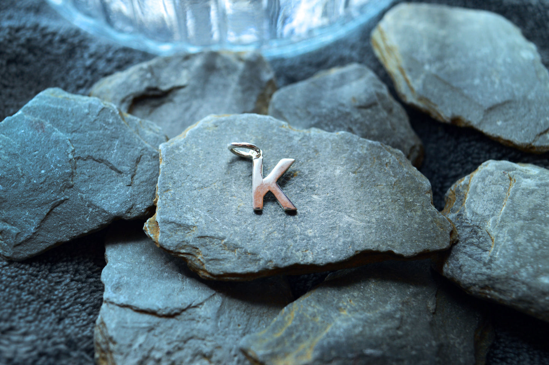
[request] Between the two, the letter k charm @ <267, 180> and the flat slate rock @ <320, 188>, which is the larger?
A. the letter k charm
B. the flat slate rock
[reply] B. the flat slate rock
[request] gripper aperture needed for the letter k charm @ <267, 180>, in centimetres?
[reply] 1.2 centimeters.
[request] Tell me the distance from the viewpoint to the letter k charm @ <267, 180>.
A. 4.4 centimeters
B. 12.8 centimeters
C. 6.3 centimeters
D. 9.0 centimeters
[reply] B. 12.8 centimeters
[request] What's the length of the vector from the letter k charm @ <267, 180> to the metal jump ring @ <247, 146>, in centimetres?
[reply] 1.2 centimeters.
